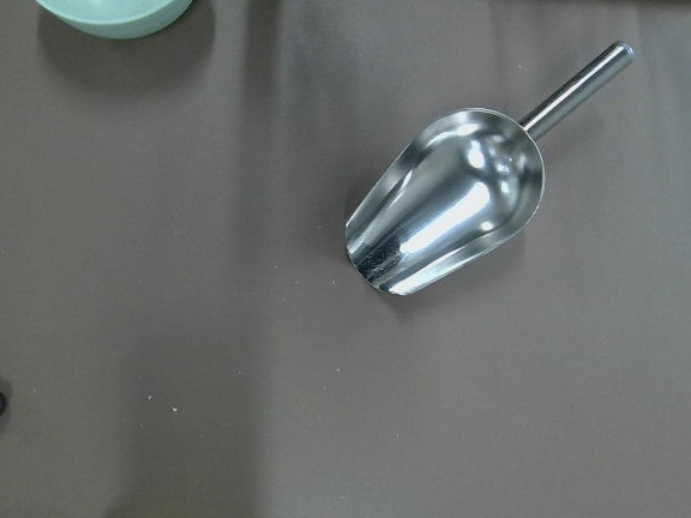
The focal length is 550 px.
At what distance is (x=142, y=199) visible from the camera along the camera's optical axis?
0.410 metres

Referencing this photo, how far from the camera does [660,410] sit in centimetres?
40.2

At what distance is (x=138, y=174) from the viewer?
41.3 cm

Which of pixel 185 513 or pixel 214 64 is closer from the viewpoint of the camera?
pixel 185 513

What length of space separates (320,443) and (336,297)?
102mm

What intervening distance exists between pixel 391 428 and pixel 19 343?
0.270 metres

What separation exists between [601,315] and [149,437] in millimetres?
336

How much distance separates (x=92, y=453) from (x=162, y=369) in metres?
0.073

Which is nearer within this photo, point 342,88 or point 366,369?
point 366,369

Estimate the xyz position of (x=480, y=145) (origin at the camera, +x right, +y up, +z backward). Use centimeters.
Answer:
(9.6, 8.1, -39.6)

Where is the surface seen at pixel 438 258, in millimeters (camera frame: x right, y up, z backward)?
(66, 0, -393)

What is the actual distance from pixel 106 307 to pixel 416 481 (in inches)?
9.93

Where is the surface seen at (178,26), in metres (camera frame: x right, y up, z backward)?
(-0.131, 0.182, -0.432)

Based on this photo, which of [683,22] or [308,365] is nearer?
[308,365]

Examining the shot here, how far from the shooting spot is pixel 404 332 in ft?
1.324

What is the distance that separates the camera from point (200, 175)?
1.361ft

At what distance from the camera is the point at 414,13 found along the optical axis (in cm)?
44.2

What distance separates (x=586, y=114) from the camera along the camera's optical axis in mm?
435

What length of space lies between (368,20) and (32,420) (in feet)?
1.269

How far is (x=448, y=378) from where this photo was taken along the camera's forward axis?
15.74 inches

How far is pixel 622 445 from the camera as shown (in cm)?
39.8
